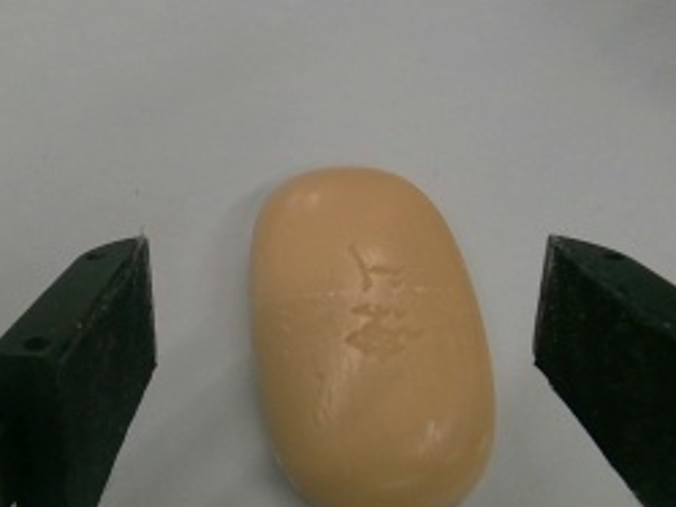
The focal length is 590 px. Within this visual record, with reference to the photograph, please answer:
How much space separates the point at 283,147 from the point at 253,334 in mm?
70

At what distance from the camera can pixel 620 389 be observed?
0.272 ft

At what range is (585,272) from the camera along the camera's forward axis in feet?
0.294

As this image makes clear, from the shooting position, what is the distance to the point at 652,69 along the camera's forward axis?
9.26 inches

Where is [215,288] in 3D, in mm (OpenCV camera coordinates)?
(-34, 10, 161)

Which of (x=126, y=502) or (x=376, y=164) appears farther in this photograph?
(x=376, y=164)

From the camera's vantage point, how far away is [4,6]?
0.197 metres

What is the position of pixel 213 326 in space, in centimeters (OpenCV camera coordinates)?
(-3.4, 2.0, 15.5)

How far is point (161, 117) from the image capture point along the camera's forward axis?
0.608 ft

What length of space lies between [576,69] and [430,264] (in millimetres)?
127

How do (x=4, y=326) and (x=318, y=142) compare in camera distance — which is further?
(x=318, y=142)

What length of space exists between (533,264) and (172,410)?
11.2cm

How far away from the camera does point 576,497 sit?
15.2 cm

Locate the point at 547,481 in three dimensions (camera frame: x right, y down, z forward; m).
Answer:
(0.051, 0.057, 0.152)

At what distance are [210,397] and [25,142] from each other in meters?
0.099

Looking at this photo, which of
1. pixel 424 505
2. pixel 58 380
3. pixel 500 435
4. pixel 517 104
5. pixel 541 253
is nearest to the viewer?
pixel 58 380

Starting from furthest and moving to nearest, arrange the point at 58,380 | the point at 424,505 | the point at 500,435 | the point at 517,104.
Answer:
the point at 517,104 → the point at 500,435 → the point at 424,505 → the point at 58,380

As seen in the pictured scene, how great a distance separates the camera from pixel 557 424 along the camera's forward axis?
0.524 feet

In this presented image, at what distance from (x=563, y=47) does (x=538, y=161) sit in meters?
0.061

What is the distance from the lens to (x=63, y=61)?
0.622 ft

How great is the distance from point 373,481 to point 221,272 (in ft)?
0.229

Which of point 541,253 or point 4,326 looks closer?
point 4,326

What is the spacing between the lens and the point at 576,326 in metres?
0.091
